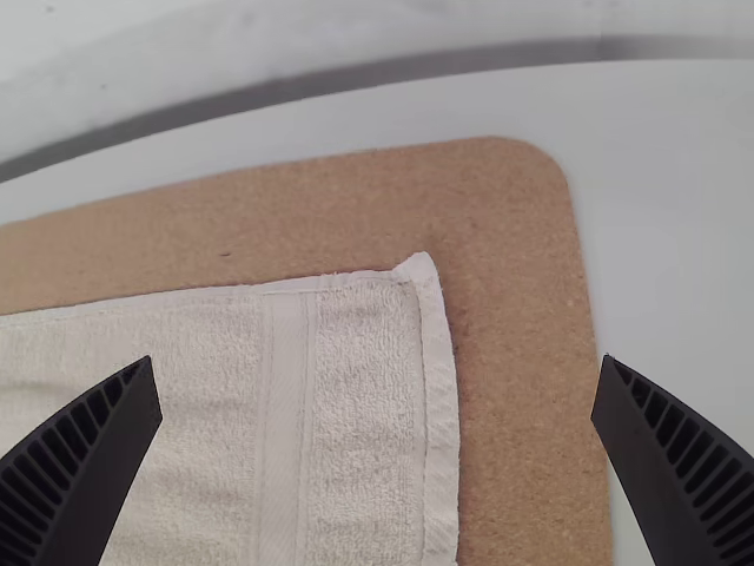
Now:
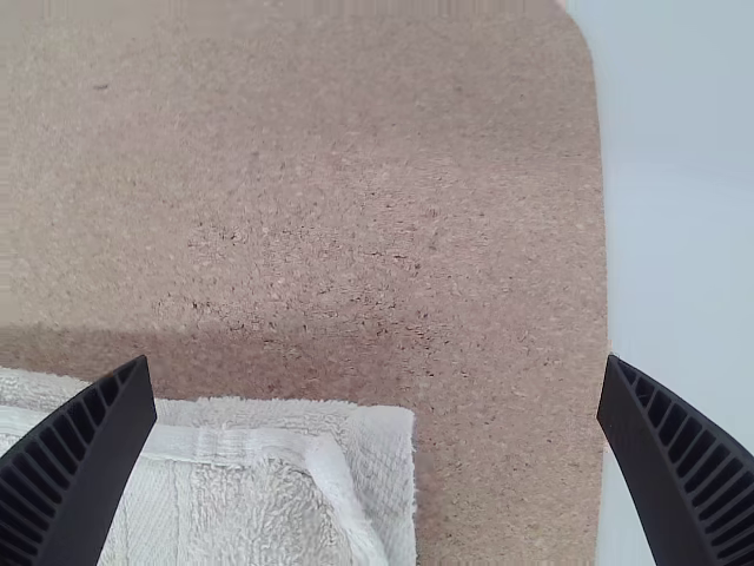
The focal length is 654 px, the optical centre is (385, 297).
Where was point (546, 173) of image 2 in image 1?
[544, 271]
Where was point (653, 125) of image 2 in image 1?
[625, 219]
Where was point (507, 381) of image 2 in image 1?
[527, 417]
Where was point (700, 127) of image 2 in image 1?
[664, 212]
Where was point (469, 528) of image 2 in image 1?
[509, 526]
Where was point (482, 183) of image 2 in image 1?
[498, 285]
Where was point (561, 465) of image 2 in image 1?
[575, 472]
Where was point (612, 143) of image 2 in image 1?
[593, 240]
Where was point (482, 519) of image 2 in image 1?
[518, 518]
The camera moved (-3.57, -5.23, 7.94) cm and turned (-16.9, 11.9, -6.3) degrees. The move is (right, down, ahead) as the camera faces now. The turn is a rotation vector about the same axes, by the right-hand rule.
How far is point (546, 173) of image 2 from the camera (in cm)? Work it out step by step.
Match in image 1: (544, 271)
Lens distortion: small
With the camera's turn undone = (544, 271) rotated by (16.9, -11.9, 6.3) degrees = (422, 84)
Parallax in x = 422 - 546 = -124 px
Pixels from centre = 422 - 385 = 37 px
Depth = (focal length * move right - pixels from centre * move ahead) / parallax = (654 * (-3.57) - 37 * 7.94) / (-124) = (-2334.78 - 293.78) / (-124) = -2628.56 / (-124) = 21.2 cm
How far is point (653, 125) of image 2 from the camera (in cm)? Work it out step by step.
Match in image 1: (625, 219)
Lens distortion: too large to triangulate
Estimated depth ≈ 21.5 cm
